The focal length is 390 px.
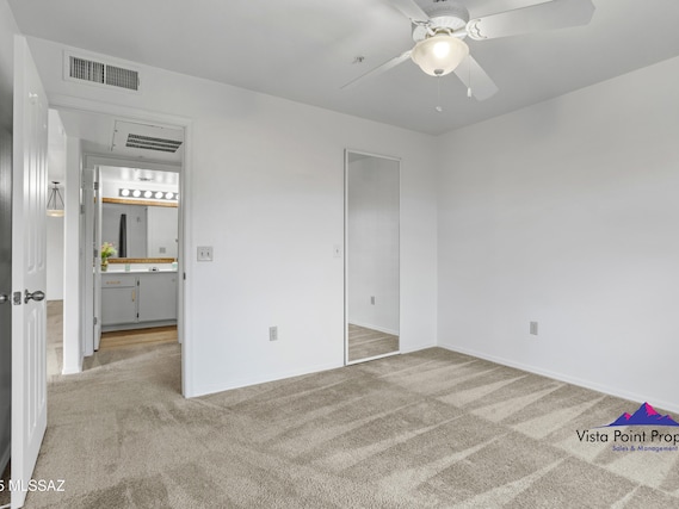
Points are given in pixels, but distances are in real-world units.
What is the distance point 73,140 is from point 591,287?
15.8 feet

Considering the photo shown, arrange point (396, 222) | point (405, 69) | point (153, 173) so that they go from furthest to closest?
point (153, 173), point (396, 222), point (405, 69)

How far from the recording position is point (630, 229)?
2.84 m

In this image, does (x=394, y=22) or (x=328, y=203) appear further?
(x=328, y=203)

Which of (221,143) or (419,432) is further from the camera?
(221,143)

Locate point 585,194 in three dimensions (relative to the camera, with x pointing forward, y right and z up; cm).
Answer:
(311, 198, 48)

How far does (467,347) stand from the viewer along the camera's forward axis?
161 inches

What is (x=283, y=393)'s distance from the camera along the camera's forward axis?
299 centimetres

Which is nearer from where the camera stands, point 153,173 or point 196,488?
point 196,488

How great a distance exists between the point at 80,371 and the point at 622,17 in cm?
481

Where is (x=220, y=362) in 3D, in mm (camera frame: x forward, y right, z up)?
(3064, -942, -857)

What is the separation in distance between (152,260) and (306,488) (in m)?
5.09

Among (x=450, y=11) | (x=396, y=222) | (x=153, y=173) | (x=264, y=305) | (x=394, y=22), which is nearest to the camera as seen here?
(x=450, y=11)

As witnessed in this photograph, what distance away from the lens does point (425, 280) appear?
434 centimetres

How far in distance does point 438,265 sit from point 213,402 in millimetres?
2772

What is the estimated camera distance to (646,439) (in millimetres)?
2267

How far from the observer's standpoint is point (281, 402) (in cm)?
282

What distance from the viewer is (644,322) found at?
277 cm

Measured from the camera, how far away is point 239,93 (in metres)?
3.13

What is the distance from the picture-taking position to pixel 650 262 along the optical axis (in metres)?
2.73

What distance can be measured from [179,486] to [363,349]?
2.29m

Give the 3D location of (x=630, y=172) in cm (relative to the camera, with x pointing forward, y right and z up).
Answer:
(284, 215, 61)

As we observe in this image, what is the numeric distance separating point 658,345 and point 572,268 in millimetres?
778
